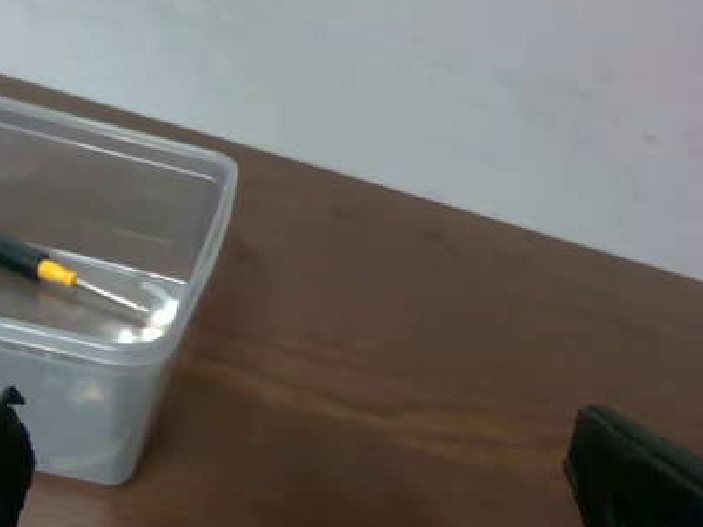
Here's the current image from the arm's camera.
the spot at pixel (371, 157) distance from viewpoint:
0.592 m
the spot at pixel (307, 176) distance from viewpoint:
0.589 m
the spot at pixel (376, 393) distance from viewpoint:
0.357 m
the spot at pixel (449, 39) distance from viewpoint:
0.524 m
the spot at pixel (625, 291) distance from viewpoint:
0.583 m
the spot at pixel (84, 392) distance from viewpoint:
0.204 m
